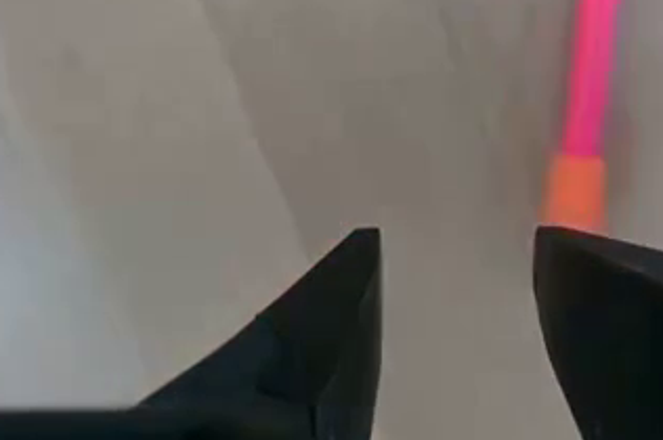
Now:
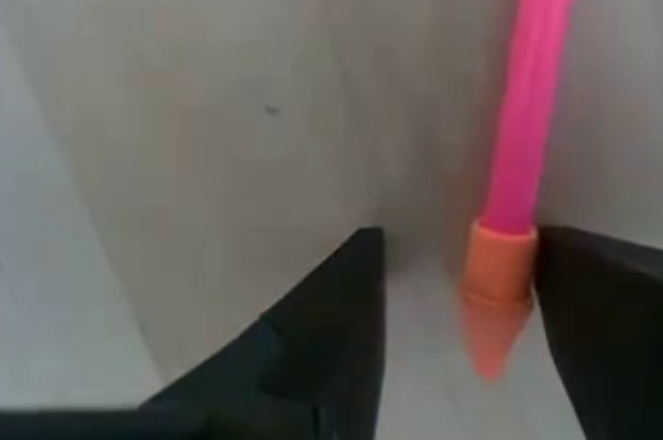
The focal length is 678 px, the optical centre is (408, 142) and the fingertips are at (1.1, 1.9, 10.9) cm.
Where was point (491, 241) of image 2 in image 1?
[567, 170]
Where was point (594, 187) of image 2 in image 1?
[645, 140]
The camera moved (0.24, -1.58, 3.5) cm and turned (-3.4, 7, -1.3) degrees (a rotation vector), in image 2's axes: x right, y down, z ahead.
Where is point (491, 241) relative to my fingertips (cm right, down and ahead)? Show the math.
Match in image 1: (567, 170)
Lens distortion: small
Corrected for the turn = (567, 170) rotated by (3.4, -7, 1.3) degrees = (481, 132)
Shift in y = 132 - 241 = -109 px
Pixels from centre = 132 - 142 = -10 px
Depth = (focal length * move down - pixels from centre * move ahead) / shift = (678 * (-1.58) - (-10) * 3.5) / (-109) = (-1071.24 - (-35)) / (-109) = -1036.24 / (-109) = 9.5 cm
Right of the camera = (x - centre x) * depth / focal length = (491 - 408) * 9.5 / 678 = 1.2 cm
Down from the camera = (y - centre y) * depth / focal length = (241 - 142) * 9.5 / 678 = 1.4 cm
Offset = (right, down, depth) - fingertips = (1.2, 1.4, 9.5) - (1.1, 1.9, 10.9) = (0.1, -0.5, -1.4) cm
Is that point where the fingertips would close? yes
